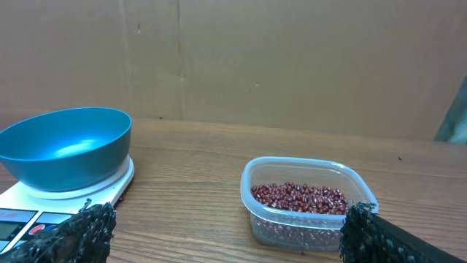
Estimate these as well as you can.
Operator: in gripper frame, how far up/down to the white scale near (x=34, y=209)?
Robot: down: 147 mm
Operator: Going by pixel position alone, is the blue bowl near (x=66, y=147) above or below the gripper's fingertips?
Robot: above
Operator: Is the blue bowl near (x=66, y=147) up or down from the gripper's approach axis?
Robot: down
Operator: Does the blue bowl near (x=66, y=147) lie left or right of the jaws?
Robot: left
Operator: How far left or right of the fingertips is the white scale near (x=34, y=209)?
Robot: left: 255 mm
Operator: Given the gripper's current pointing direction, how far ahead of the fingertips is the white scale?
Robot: about 160 mm
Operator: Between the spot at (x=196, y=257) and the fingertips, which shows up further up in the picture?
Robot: the fingertips
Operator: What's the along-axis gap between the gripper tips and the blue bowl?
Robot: about 271 mm
